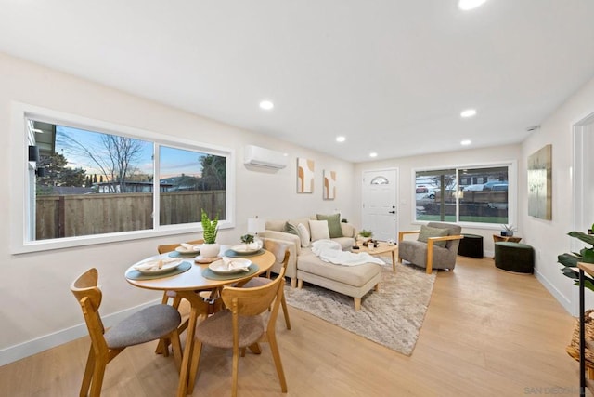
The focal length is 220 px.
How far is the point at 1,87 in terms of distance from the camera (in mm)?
1663

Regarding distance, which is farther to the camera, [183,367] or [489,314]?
[489,314]

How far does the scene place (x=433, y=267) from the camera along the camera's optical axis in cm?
369

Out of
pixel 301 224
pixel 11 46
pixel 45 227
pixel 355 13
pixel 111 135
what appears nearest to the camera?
pixel 355 13

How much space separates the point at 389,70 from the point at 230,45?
1.31 metres

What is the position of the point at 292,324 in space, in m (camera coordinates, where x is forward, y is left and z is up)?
(2.19, 0.04, -1.26)

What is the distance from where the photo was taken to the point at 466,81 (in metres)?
2.03

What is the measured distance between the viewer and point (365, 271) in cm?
249

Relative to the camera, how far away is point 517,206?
4324 millimetres

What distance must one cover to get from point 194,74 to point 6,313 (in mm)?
2416

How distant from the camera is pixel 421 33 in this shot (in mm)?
1447

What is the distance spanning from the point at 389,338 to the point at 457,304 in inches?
48.6

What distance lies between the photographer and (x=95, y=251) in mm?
2086

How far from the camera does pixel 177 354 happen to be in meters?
1.50

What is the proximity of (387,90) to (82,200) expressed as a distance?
3.25 metres

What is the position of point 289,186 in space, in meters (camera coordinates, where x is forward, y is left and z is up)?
(4.34, 0.16, 0.24)

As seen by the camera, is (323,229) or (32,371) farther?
(323,229)

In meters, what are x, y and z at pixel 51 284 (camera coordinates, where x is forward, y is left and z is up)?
(1.85, 2.09, -0.73)

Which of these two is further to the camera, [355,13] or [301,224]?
[301,224]

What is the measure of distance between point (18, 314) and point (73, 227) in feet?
2.43

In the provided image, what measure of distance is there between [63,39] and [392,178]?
604 cm

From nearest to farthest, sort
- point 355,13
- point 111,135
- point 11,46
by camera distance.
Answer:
point 355,13 < point 11,46 < point 111,135

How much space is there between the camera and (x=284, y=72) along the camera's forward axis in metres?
1.91
